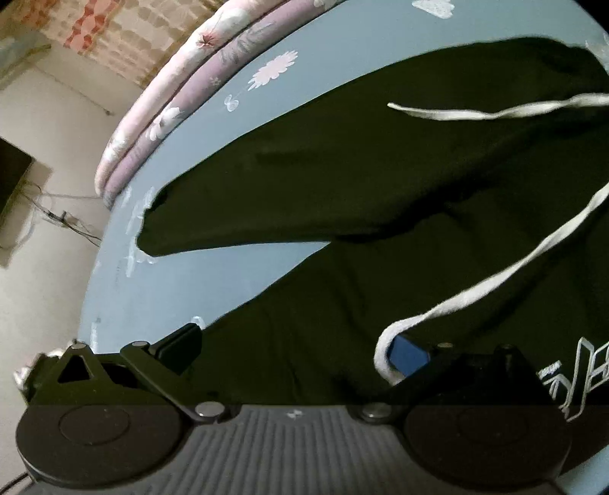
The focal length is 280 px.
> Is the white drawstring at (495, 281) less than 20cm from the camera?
Yes
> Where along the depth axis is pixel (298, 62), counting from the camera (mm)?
About 476mm.
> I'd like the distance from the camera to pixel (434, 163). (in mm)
I'd say 200mm.
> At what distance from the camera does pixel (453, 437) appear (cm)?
About 4.2cm.
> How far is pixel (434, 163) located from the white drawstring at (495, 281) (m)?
I'd say 0.107m.
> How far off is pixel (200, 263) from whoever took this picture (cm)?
About 38.3cm from the camera.
